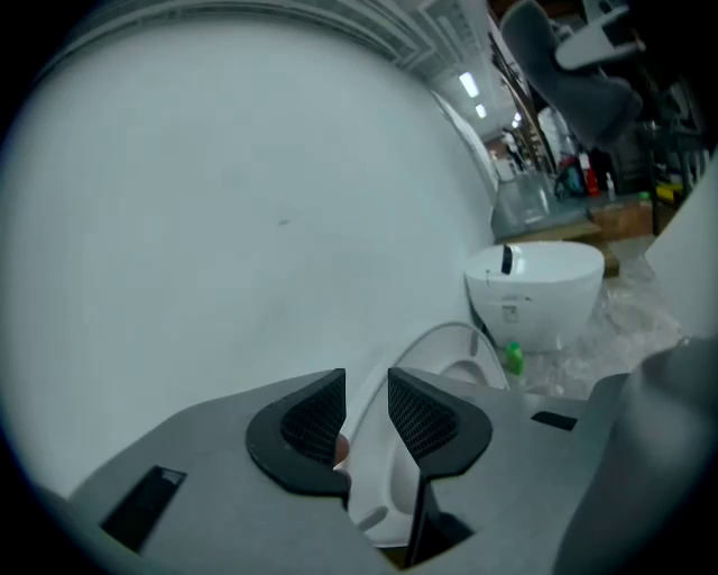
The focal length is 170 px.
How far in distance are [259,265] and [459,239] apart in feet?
2.400

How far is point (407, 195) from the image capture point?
48.8 cm

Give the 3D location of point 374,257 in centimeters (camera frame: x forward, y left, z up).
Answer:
(38.2, -3.1, 6.5)

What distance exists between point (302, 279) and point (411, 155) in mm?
636

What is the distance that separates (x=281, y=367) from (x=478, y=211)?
1253 millimetres

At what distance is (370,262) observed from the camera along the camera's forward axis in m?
0.375

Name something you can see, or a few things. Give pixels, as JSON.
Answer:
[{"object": "toilet seat", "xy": [443, 344]}]

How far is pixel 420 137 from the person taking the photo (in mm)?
626

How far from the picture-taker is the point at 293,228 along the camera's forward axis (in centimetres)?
27.9

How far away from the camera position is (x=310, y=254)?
0.962 feet

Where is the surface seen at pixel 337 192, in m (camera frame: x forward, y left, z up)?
(0.345, 0.052, 0.207)

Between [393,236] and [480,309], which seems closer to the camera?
[393,236]

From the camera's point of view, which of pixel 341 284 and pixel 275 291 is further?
pixel 341 284

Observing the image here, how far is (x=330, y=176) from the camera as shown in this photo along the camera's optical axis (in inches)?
13.31

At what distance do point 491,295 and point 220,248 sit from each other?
2.778ft

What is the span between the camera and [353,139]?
39.7 cm

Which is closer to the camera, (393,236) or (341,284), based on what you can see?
(341,284)

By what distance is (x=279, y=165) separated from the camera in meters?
0.270
